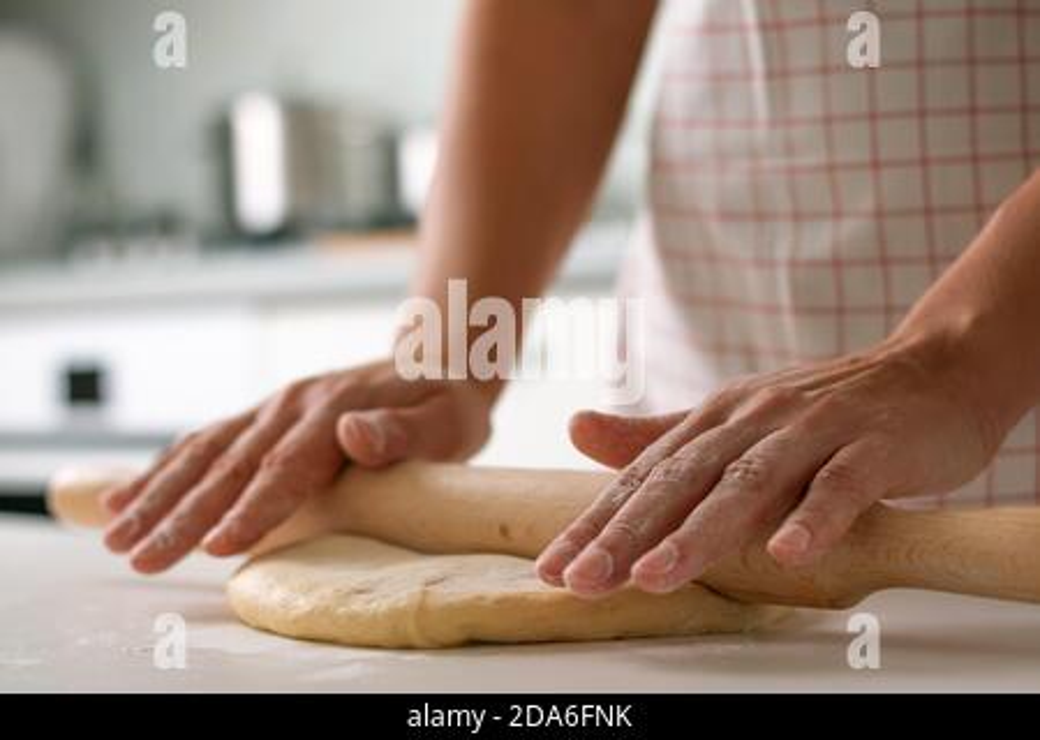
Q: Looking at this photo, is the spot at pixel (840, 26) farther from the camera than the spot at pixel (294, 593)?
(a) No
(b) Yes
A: b
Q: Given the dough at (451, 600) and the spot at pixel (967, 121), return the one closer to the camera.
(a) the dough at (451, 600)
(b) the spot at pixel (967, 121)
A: a
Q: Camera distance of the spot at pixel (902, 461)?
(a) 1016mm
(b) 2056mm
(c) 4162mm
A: a
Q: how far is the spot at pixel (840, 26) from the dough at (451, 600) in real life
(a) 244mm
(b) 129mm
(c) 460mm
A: c
